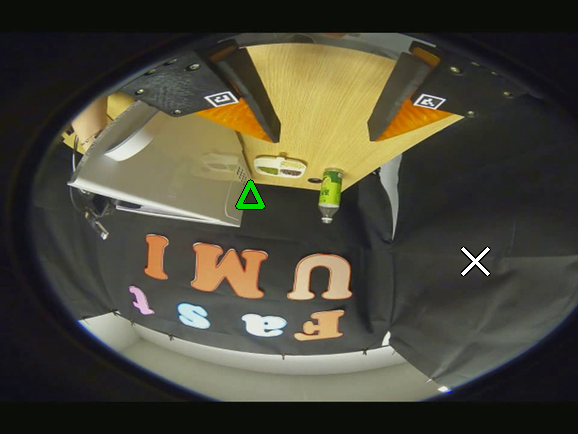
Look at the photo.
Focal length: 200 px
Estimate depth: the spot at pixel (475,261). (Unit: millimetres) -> About 435 mm.
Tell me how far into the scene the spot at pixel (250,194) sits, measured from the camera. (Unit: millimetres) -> About 929 mm.
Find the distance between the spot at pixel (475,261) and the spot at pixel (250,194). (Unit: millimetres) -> About 1039 mm.
